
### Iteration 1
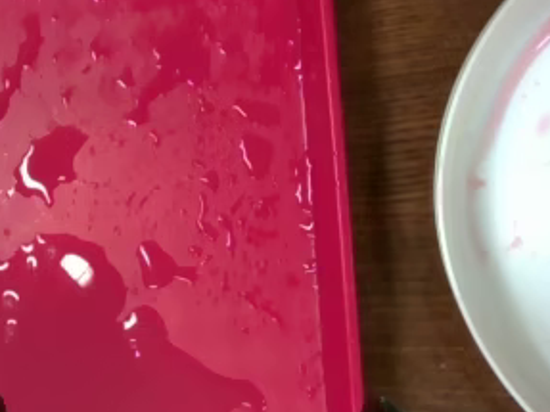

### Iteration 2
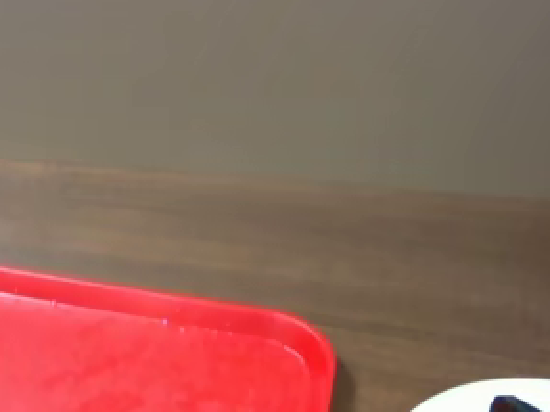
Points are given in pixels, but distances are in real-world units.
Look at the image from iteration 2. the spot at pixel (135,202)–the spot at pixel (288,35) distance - 21 cm
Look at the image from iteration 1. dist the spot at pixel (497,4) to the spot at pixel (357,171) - 7 cm
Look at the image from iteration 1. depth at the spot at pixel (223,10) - 24 cm
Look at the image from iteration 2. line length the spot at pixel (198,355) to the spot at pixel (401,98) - 33 cm
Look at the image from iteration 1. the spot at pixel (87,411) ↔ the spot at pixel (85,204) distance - 8 cm
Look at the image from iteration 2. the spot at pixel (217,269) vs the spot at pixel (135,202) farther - the spot at pixel (135,202)
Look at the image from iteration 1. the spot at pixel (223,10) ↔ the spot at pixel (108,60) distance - 5 cm
